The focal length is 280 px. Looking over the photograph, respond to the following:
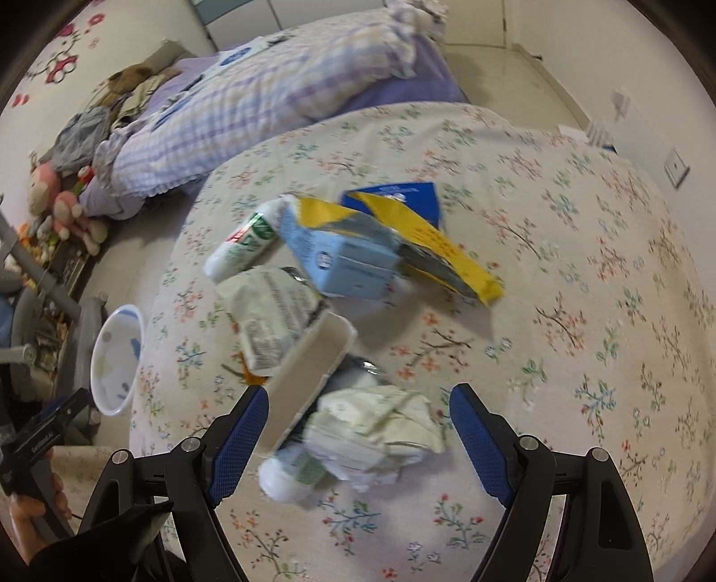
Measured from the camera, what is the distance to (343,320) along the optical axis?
0.532 feet

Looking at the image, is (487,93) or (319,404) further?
(487,93)

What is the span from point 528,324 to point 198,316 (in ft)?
1.042

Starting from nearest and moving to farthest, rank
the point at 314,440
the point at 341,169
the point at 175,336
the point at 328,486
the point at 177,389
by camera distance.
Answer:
the point at 314,440 < the point at 328,486 < the point at 177,389 < the point at 175,336 < the point at 341,169

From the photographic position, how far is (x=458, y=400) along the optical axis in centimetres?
10.2

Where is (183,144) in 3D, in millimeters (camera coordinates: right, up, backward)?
(-423, 410, -465)

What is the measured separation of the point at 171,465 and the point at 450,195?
28.9cm

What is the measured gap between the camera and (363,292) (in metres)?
0.180

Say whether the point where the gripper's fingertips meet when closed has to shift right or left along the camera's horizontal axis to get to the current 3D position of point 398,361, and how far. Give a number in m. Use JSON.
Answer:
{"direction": "right", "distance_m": 0.027}

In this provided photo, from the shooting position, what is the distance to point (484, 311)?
200 mm

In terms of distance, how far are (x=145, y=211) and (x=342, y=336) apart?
1.473 m

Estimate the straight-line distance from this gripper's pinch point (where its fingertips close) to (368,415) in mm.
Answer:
14

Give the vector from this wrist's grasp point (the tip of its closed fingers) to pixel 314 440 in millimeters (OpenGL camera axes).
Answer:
(-24, -28, -2)

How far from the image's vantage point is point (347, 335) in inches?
6.31

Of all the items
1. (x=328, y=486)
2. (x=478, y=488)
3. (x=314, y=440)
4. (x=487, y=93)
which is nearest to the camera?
(x=314, y=440)

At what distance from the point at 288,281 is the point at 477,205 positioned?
0.628 ft

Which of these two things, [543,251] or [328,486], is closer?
[328,486]

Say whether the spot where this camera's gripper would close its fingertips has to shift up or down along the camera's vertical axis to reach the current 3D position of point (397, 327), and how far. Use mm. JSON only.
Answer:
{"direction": "up", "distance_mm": 27}

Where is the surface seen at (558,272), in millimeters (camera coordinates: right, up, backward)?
(177, 38, -198)

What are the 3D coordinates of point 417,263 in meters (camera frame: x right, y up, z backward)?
(0.038, 0.034, -0.178)

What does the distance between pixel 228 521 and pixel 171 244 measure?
103.1cm

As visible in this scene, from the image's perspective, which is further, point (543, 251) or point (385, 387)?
point (543, 251)

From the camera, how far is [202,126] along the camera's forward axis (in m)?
0.428

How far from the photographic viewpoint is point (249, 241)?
247 millimetres

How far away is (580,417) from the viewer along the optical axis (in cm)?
15.1

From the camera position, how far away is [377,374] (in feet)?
0.581

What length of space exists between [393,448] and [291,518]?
122 mm
